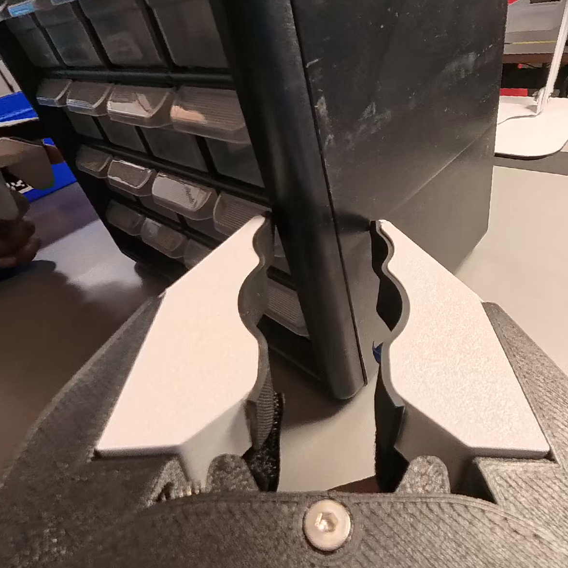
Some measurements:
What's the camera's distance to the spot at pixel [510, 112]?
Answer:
Depth: 41.5 centimetres.
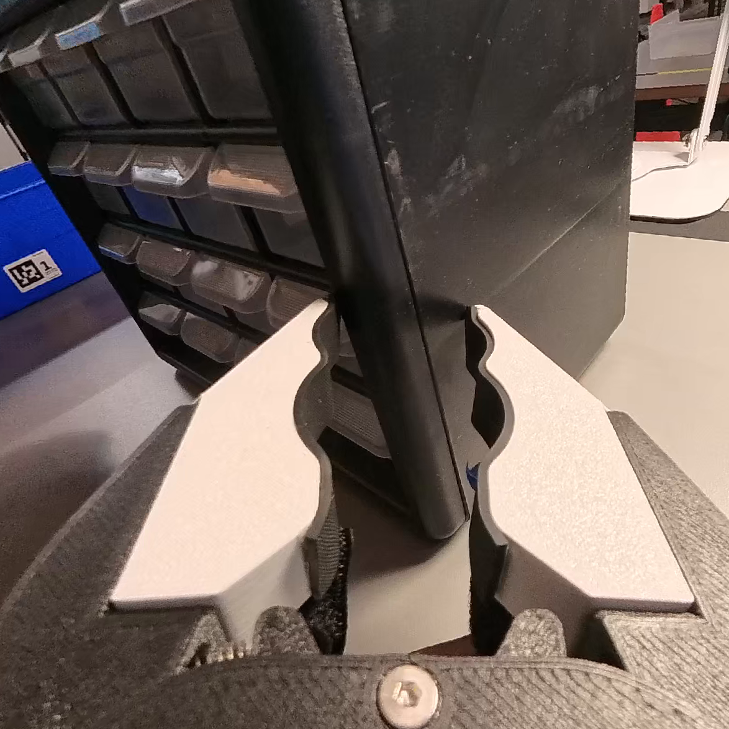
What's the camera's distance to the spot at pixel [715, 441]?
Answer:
Depth: 20.1 centimetres.
